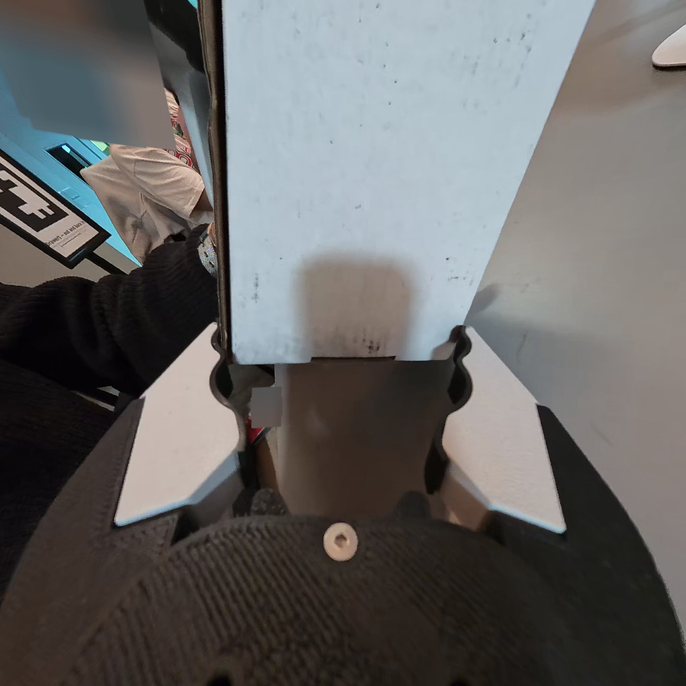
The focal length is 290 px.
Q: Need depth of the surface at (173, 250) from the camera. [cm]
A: 30.1 centimeters.
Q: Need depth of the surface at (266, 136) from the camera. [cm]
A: 7.9 centimeters.
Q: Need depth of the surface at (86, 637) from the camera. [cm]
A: 4.2 centimeters.
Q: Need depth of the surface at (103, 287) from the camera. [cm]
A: 32.4 centimeters.
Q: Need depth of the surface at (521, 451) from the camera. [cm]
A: 7.0 centimeters.
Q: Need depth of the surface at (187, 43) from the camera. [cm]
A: 7.5 centimeters.
